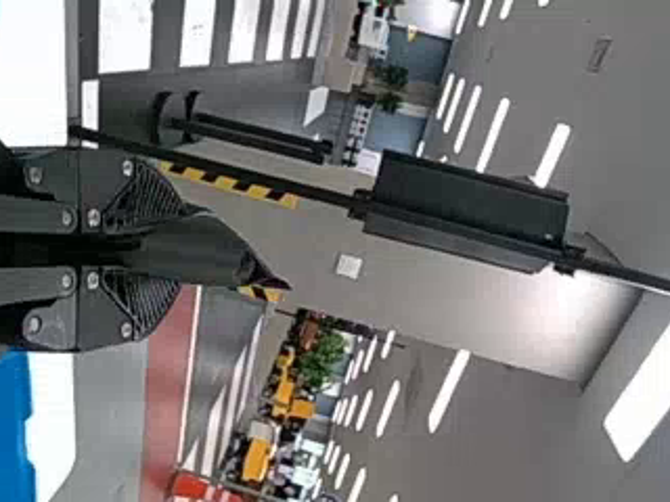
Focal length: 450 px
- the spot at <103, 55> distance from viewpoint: 1.72 m
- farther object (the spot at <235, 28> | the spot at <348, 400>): The spot at <348, 400>
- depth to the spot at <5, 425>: 0.51 m
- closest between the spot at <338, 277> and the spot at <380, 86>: The spot at <338, 277>
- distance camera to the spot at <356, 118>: 10.65 m
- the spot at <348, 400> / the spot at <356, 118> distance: 6.38 m
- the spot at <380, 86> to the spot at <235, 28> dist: 7.87 m
